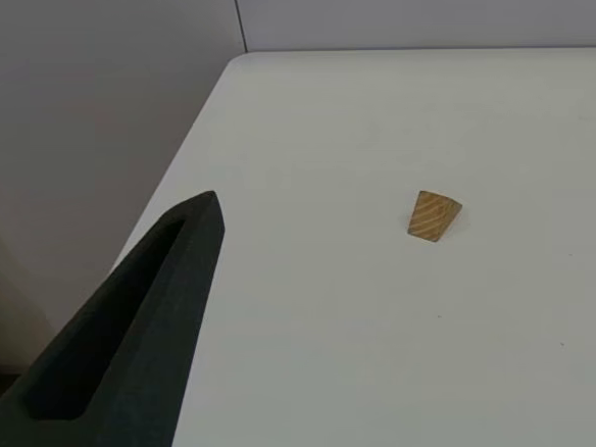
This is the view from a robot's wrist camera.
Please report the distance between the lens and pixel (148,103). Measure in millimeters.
The camera is 846 mm from pixel (148,103).
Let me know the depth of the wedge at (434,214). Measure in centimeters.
About 48.0 cm.
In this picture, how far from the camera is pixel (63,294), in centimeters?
It's about 111.0 cm away.
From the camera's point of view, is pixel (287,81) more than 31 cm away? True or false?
true
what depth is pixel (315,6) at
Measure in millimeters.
It's 723 mm away.
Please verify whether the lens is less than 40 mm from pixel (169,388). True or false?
false
